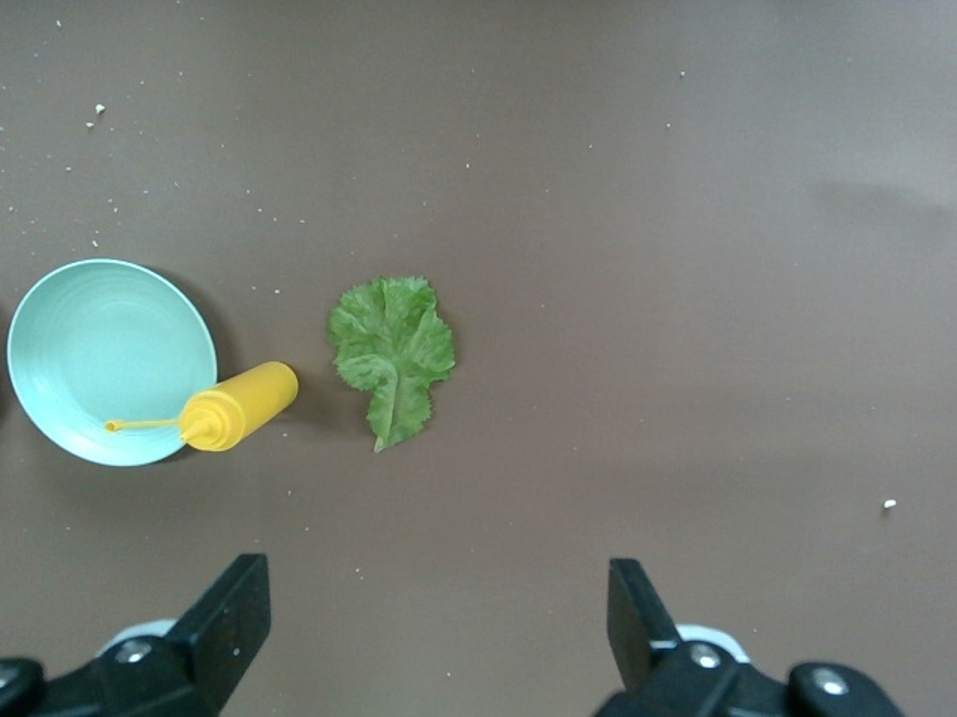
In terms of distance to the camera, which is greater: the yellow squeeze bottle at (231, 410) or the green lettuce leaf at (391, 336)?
The green lettuce leaf.

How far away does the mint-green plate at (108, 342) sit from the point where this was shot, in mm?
559 millimetres.

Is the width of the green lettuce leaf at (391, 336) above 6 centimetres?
Yep.

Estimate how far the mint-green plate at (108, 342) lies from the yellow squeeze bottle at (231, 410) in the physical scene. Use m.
0.230 metres.

